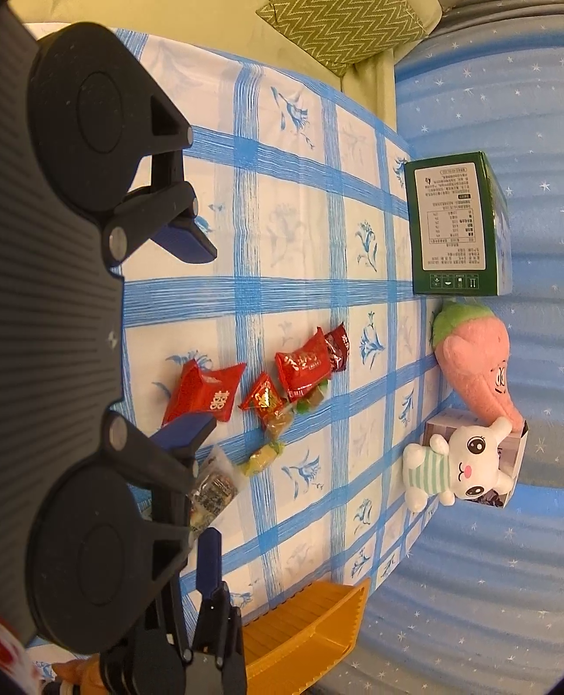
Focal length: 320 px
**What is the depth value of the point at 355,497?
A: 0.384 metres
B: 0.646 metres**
A

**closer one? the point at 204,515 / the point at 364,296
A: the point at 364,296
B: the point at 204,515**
B

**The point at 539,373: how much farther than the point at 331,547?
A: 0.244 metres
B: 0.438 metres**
A

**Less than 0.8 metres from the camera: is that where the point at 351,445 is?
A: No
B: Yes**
B

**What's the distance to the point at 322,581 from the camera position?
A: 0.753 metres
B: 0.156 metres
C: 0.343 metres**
C

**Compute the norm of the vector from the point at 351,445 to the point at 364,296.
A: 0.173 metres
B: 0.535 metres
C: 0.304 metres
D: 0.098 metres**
A

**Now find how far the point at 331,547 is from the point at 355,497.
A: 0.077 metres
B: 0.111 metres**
A

